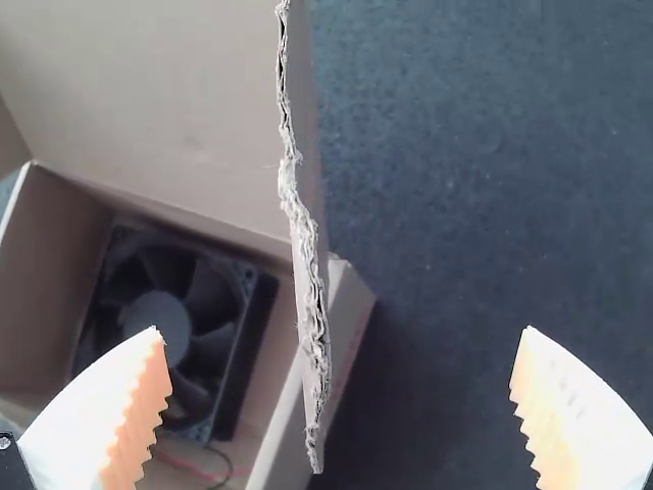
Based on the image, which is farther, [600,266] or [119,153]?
[600,266]

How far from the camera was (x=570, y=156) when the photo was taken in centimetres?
27.9

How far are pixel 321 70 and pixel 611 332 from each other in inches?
8.75

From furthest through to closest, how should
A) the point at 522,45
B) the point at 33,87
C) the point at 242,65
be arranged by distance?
1. the point at 522,45
2. the point at 33,87
3. the point at 242,65

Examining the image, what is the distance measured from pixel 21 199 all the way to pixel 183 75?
0.145 metres

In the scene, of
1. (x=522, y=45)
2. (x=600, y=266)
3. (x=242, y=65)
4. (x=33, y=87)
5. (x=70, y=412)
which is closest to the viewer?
(x=70, y=412)

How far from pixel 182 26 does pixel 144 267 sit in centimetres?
17.5

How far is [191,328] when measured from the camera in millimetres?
265

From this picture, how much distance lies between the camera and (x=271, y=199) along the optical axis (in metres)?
0.191

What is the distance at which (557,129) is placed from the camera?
0.284 meters

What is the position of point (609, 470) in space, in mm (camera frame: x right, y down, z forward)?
(53, 41, 89)

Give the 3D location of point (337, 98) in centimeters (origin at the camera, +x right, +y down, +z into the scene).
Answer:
(0.2, -9.1, 31.4)

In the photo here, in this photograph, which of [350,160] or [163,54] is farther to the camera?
[350,160]

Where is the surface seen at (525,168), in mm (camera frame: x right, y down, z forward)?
(102, -47, 282)

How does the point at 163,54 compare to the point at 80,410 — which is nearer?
the point at 80,410

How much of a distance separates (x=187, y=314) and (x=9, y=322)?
0.337ft

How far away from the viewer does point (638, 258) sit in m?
0.258

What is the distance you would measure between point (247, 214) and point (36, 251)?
137mm

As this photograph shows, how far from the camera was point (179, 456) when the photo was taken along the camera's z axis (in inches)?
11.05

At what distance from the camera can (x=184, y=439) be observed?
0.928 ft

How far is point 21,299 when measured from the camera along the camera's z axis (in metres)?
0.257

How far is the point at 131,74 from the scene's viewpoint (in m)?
0.160

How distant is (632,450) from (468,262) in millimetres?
190
